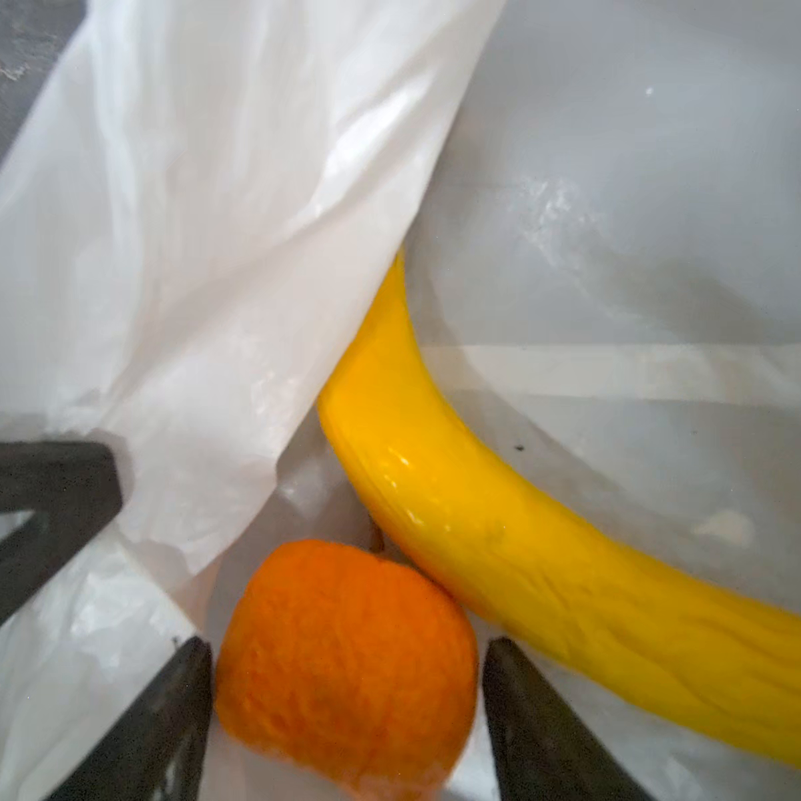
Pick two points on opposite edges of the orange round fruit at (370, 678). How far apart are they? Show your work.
Physical size ≈ 4.9 cm
Edge pixels: (231, 618), (473, 722)
Size in the image = sqrt((473 - 231)^2 + (722 - 618)^2) = 263 px
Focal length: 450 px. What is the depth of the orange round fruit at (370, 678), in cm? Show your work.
Depth = focal length * physical size / size in the image = 450 * 4.9 / 263 = 8.4 cm
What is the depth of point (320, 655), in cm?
8.0
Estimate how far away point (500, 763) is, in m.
0.09
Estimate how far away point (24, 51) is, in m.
0.16
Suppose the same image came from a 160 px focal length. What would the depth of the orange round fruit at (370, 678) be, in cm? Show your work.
Depth = focal length * physical size / size in the image = 160 * 4.9 / 263 = 3.0 cm
